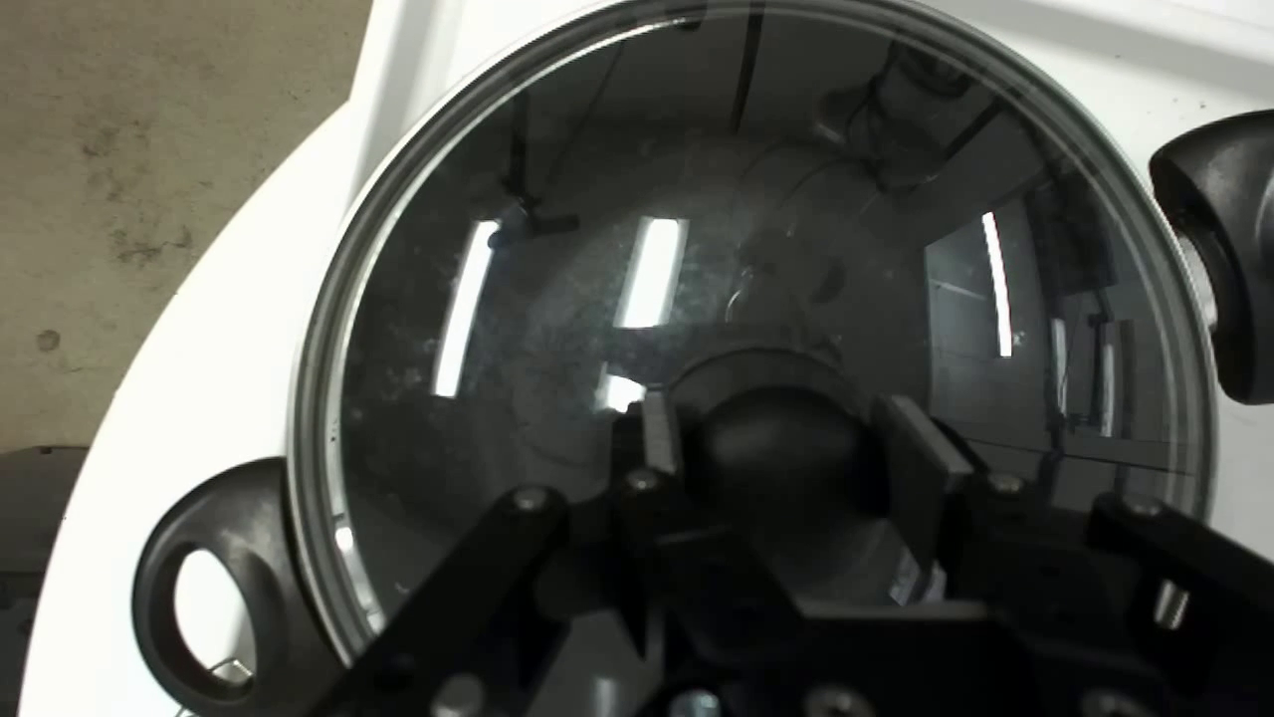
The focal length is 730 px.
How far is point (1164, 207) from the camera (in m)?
0.22
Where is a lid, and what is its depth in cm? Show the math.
Position in the image: (798, 182)
Edge pixels: (302, 362), (1158, 216)
Apparent span = √((1158 - 302)² + (362 - 216)²) = 868 px
Physical span ≈ 23.5 cm
Distance = focal length · physical span / apparent span = 730 · 23.5 / 868 = 19.8 cm
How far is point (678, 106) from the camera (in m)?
0.21
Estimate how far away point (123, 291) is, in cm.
117.7
